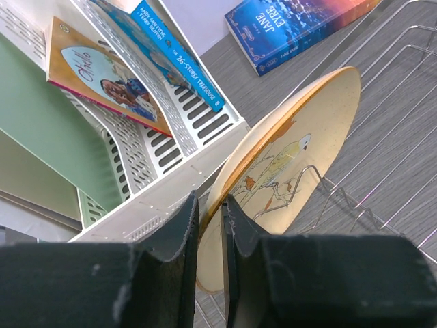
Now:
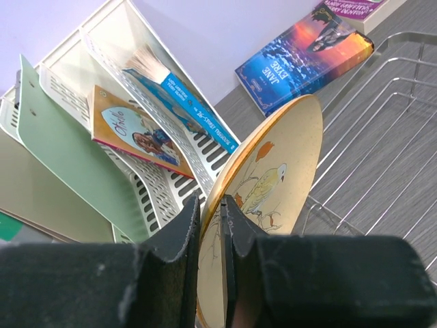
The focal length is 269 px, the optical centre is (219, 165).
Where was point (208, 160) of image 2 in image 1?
[189, 117]
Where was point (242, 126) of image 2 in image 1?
[230, 81]
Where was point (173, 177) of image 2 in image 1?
[149, 135]
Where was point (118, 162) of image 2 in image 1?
[87, 115]
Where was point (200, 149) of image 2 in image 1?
[181, 104]
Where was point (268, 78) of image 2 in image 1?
[262, 25]
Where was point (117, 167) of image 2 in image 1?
[87, 120]
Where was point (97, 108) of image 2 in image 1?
[56, 45]
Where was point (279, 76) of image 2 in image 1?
[275, 23]
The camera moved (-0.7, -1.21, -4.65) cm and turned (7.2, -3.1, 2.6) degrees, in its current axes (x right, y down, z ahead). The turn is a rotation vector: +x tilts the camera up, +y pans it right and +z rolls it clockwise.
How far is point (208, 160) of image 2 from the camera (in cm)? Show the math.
Same point in image 1: (189, 117)
Lens distortion: small
Corrected for the turn = (189, 117) rotated by (-7.2, 3.1, -2.6) degrees = (203, 152)
Parallax in y = 152 − 160 = -8 px, too small to triangulate
Depth ≈ 50.4 cm
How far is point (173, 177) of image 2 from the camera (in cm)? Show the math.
Same point in image 1: (149, 135)
Lens distortion: small
Corrected for the turn = (149, 135) rotated by (-7.2, 3.1, -2.6) degrees = (164, 172)
Parallax in x = 164 − 173 = -9 px, too small to triangulate
Depth ≈ 52.7 cm
